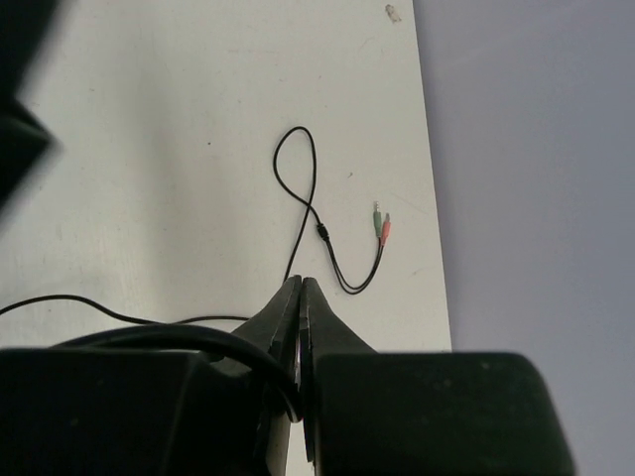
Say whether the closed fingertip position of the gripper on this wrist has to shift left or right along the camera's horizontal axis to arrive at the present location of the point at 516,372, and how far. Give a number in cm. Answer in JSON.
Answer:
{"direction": "right", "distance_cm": 2.4}

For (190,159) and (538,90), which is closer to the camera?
(190,159)

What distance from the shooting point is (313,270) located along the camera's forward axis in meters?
0.454

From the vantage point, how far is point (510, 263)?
1.729 feet

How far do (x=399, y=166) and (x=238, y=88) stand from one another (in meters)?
0.251

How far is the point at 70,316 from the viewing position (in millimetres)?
311

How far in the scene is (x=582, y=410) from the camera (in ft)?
1.541

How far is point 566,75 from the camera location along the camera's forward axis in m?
0.453

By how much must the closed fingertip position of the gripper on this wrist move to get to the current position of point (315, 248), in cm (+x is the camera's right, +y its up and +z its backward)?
(0.3, 1.1, -30.9)

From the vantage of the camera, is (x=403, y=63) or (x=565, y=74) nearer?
(x=565, y=74)

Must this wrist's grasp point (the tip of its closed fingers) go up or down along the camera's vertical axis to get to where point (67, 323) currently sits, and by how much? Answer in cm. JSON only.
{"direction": "down", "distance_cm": 4.8}

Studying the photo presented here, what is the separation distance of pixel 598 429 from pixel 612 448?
21 mm

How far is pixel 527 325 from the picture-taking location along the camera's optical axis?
51.4 centimetres

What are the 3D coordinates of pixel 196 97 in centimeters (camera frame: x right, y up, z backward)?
(-12.0, 14.6, -38.5)

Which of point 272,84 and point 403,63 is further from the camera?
point 403,63

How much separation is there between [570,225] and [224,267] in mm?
406

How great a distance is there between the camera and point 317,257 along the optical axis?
1.507ft

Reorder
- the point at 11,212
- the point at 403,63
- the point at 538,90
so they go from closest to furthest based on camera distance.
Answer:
the point at 11,212 < the point at 538,90 < the point at 403,63

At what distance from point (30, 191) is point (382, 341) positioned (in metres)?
0.413

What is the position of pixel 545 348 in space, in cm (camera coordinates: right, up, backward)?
(29.4, -13.6, -49.8)

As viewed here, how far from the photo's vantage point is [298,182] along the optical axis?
450 millimetres

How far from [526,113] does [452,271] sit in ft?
0.794

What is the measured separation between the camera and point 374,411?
31mm

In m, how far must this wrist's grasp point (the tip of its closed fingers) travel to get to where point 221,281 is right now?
0.256

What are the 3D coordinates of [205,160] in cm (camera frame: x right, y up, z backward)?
(-11.2, 8.3, -38.7)

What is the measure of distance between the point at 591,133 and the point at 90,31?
0.523 metres

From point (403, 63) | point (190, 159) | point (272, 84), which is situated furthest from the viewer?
point (403, 63)
